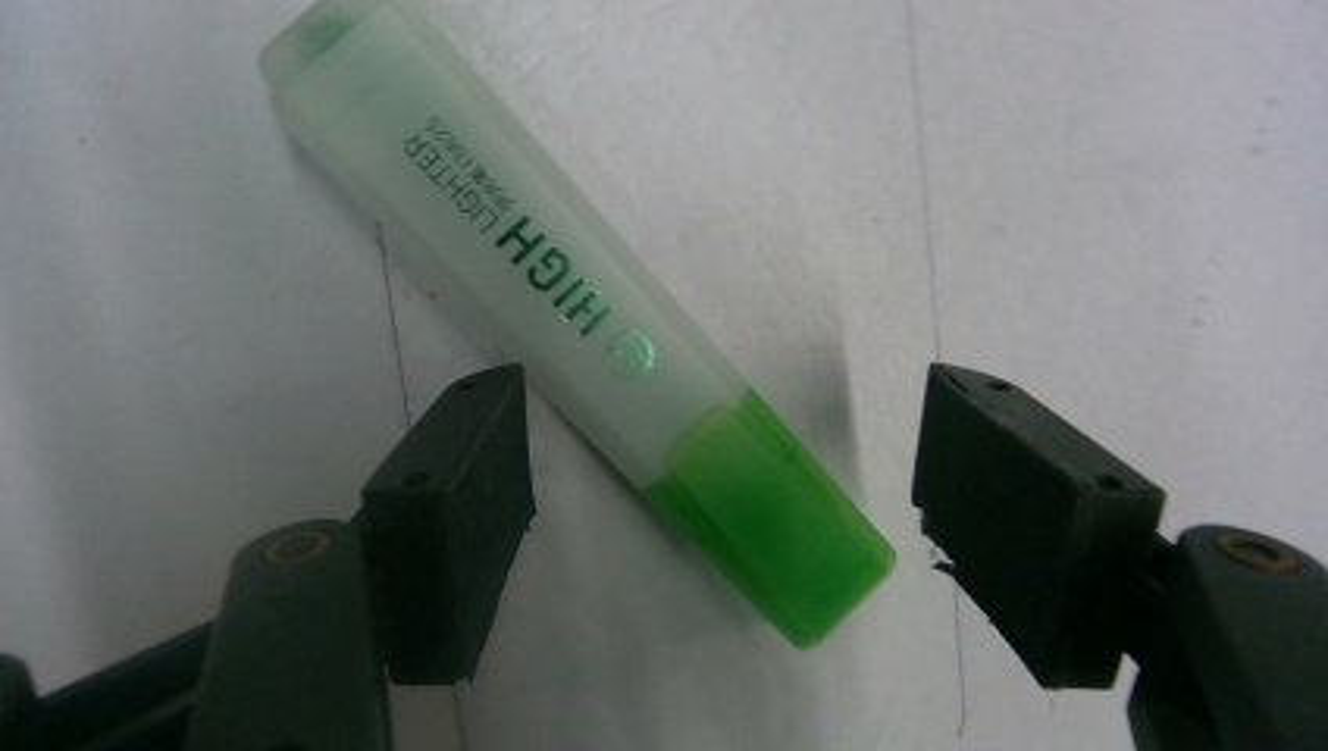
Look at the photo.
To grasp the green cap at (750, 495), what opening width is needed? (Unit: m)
0.022 m
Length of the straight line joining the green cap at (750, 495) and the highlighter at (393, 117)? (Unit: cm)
7.5 cm
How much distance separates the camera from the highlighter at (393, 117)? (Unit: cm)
9.2 cm
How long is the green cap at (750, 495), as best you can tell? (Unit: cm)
3.9 cm
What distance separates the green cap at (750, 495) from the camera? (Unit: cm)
10.5 cm
